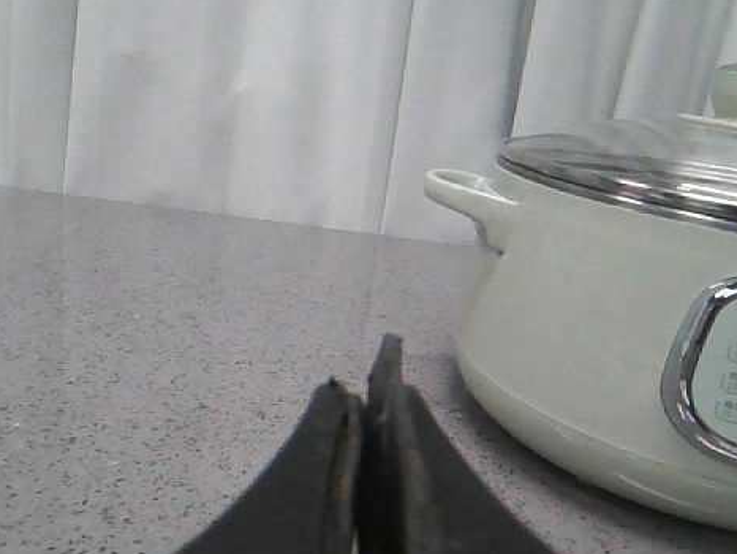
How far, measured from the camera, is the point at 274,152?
0.77 metres

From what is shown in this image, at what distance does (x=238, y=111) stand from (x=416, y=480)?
0.71 metres

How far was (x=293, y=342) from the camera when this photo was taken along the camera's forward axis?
1.566 feet

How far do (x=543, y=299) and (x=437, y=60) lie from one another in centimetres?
46.4

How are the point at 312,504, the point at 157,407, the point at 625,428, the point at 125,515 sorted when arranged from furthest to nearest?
1. the point at 157,407
2. the point at 625,428
3. the point at 125,515
4. the point at 312,504

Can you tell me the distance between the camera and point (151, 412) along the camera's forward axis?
366 millimetres

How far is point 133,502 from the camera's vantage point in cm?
29.7

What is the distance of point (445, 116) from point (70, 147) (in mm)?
365

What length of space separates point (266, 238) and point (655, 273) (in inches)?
18.56

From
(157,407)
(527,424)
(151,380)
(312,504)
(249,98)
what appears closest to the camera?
(312,504)

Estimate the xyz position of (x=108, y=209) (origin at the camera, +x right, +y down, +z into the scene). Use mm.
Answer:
(-250, -65, 747)

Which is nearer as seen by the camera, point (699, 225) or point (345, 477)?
point (345, 477)

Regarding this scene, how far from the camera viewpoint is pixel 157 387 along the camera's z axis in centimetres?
39.3

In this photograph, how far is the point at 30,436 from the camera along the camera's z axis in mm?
332

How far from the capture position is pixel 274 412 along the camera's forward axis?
0.38 m

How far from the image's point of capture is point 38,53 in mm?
719

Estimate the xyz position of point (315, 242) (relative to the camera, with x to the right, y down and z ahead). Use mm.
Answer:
(-50, -32, 728)

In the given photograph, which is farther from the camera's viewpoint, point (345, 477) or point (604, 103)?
point (604, 103)

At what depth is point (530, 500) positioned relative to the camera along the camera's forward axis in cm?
33.4

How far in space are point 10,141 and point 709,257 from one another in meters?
0.67

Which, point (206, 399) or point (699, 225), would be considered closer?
point (699, 225)

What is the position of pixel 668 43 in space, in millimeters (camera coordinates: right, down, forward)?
(292, -228, 755)

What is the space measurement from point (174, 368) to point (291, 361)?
0.07 m
